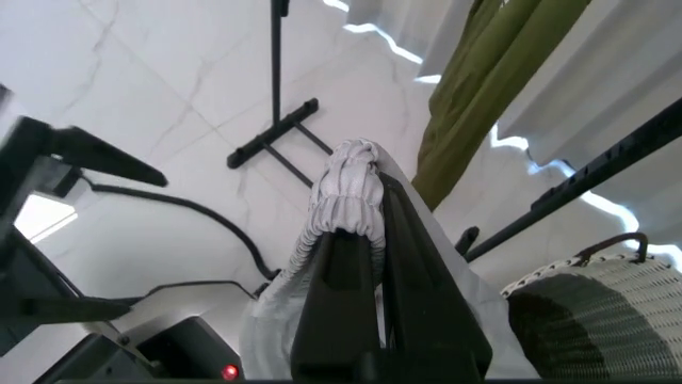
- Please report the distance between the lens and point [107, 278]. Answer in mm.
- 888mm
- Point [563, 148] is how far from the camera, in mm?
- 1215mm
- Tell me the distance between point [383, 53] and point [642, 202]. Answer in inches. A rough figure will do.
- 44in
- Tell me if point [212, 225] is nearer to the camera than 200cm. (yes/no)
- yes
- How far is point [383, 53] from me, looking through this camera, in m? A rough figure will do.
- 1.48m
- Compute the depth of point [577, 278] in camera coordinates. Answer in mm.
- 772mm
